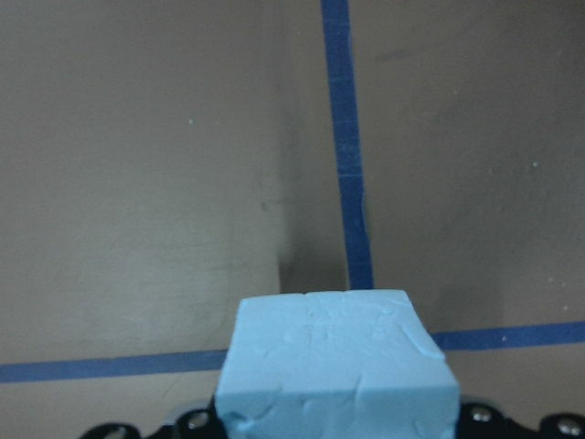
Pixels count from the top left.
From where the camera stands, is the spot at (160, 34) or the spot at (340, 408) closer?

the spot at (340, 408)

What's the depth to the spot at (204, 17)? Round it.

16 cm

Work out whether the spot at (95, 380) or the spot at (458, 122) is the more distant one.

the spot at (95, 380)

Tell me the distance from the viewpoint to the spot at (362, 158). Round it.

17 cm

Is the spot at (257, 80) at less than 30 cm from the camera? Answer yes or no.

yes

